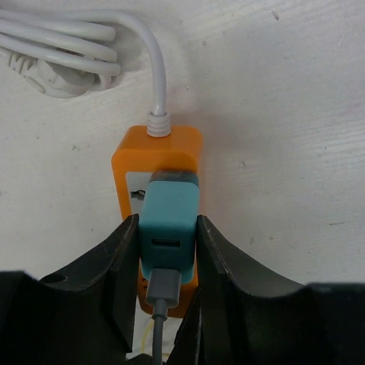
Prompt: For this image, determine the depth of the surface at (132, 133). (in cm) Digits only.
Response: 17.0

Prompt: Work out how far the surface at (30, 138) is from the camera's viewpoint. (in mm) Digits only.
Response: 238

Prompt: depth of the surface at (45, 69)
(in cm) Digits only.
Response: 18.1

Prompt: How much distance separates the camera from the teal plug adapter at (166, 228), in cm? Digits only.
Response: 13.3

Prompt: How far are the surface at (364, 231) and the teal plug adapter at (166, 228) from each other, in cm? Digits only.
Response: 16.6

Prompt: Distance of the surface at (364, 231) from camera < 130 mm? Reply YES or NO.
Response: NO

